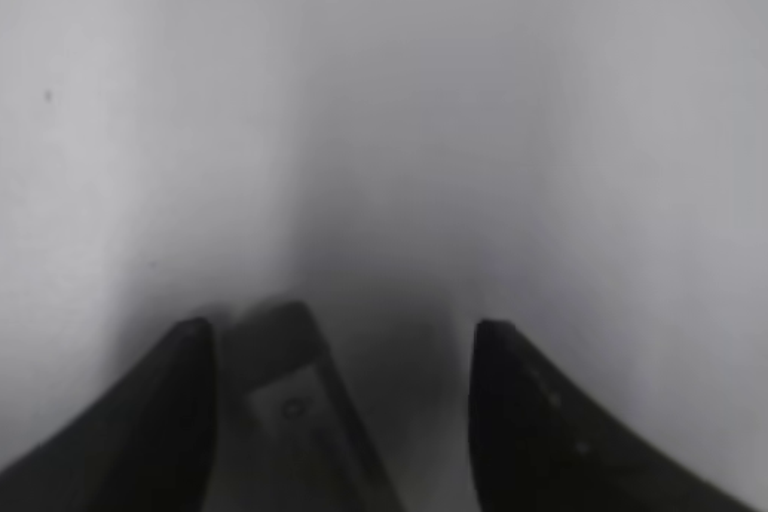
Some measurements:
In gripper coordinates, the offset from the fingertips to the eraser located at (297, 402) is 7 millimeters to the left, 1 millimeter down and 1 millimeter back.
